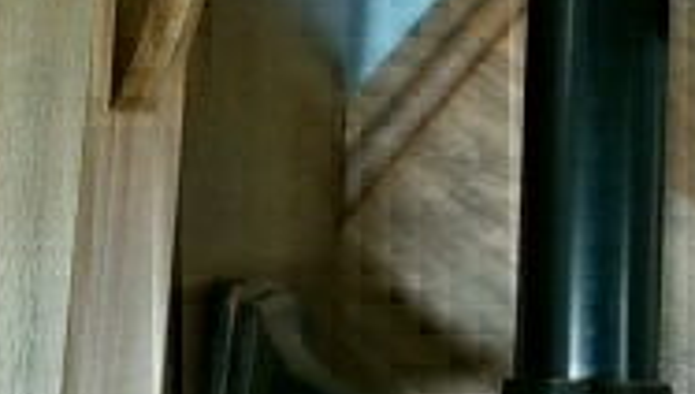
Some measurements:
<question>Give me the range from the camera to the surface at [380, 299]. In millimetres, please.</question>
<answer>Approx. 235 millimetres.</answer>
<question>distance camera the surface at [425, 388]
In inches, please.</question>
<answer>Approx. 9.1 inches.</answer>
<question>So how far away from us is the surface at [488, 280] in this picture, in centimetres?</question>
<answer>Approx. 23.1 centimetres.</answer>
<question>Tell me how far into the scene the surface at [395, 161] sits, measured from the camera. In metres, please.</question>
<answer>Approx. 0.238 metres.</answer>
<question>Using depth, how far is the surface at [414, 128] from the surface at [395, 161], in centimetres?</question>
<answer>Approx. 0.8 centimetres.</answer>
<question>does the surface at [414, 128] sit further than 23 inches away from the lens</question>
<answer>Nope.</answer>
